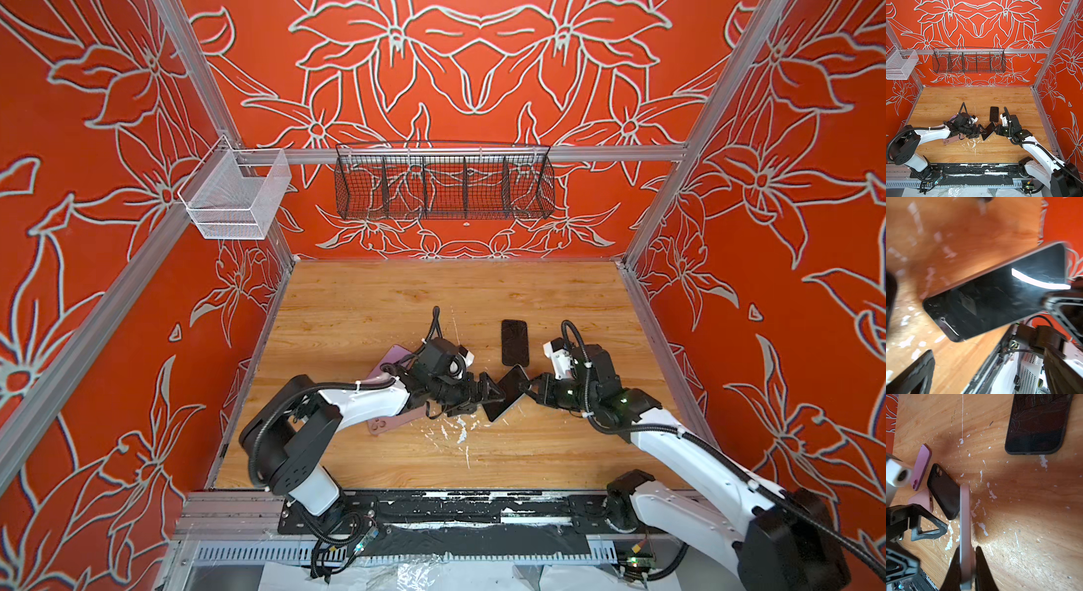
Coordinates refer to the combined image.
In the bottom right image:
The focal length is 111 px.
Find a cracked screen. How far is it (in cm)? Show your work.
Location: (1036, 425)
Opposite edges: (1010, 418), (1066, 428)
Apparent size = sqrt((1066 - 1010)**2 + (428 - 418)**2) = 57 px
Real size ~ 7.7 cm
Depth = focal length * real size / apparent size = 111 * 7.7 / 57 = 15.0 cm
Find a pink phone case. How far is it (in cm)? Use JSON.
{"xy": [922, 499], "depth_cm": 34.4}
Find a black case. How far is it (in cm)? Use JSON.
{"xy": [944, 491], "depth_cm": 28.6}
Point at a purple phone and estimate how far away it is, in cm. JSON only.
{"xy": [921, 467], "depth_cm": 37.3}
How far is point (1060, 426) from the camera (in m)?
0.134
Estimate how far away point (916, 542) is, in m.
0.368
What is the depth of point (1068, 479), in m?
0.133
